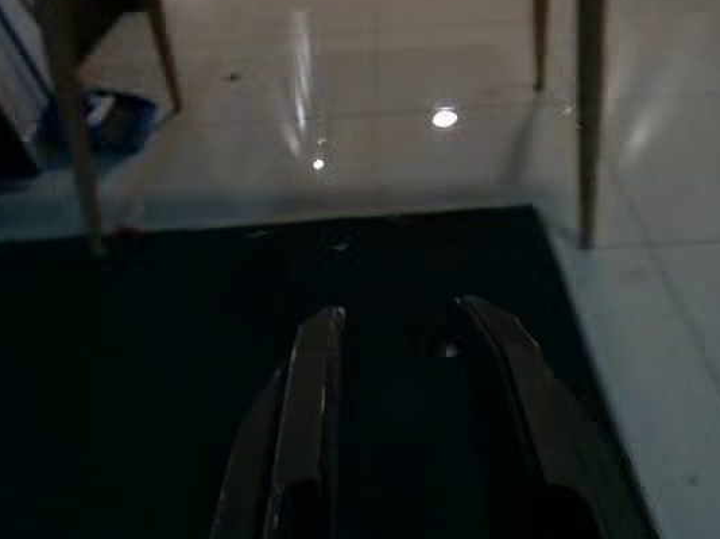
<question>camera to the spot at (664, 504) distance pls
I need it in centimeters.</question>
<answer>79.8 cm</answer>
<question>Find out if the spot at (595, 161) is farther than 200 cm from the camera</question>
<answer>no</answer>
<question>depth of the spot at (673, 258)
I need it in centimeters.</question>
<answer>109.2 cm</answer>
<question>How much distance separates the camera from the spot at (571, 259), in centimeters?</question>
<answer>111.3 cm</answer>
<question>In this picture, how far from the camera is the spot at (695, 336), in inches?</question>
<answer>38.2 in</answer>
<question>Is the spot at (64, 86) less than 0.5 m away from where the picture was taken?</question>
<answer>no</answer>
